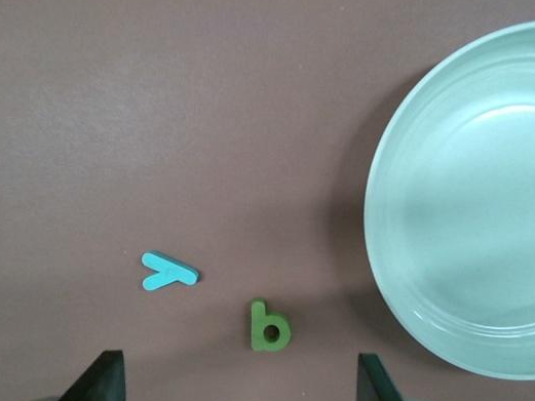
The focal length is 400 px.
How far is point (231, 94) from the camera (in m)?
0.233
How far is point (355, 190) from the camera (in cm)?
24.0
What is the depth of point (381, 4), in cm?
22.6
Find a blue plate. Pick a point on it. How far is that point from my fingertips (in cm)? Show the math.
Where the fingertips would meet: at (244, 362), depth ≈ 16.4 cm
Blue plate: at (481, 208), depth ≈ 23.8 cm
Forward = object depth - fingertip depth = 23.8 - 16.4 = 7.4 cm
Right of the fingertips ≈ 13.7 cm
Down from the fingertips ≈ -6.5 cm
Straight-line distance = √(forward² + right² + down²) = √(7.4² + 13.7² + (-6.5)²) = 16.9 cm
